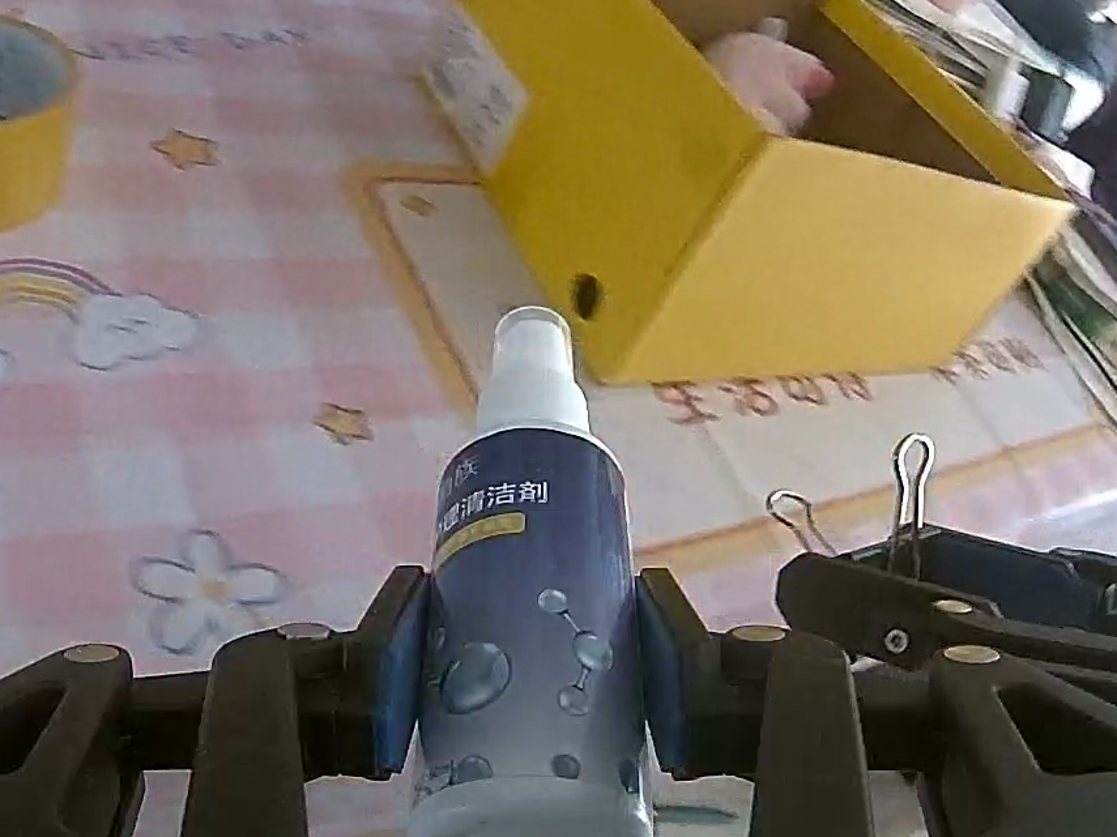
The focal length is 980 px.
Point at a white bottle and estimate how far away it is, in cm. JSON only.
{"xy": [529, 720], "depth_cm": 11.5}
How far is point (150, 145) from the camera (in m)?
0.360
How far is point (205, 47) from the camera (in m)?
0.424
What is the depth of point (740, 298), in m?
0.356
